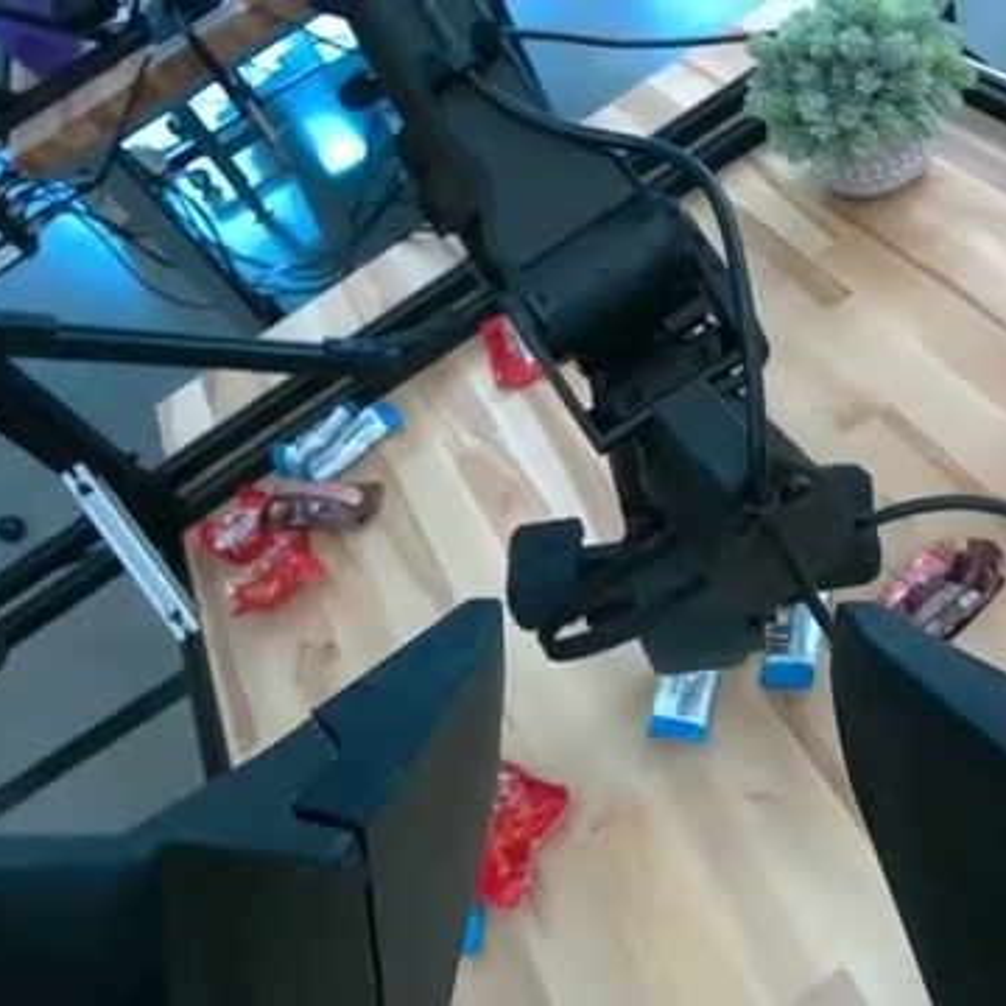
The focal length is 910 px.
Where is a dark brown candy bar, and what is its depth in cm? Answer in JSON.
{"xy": [314, 504], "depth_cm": 69.4}
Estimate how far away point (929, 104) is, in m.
0.609
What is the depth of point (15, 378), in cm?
63.0
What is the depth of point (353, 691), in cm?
7.9
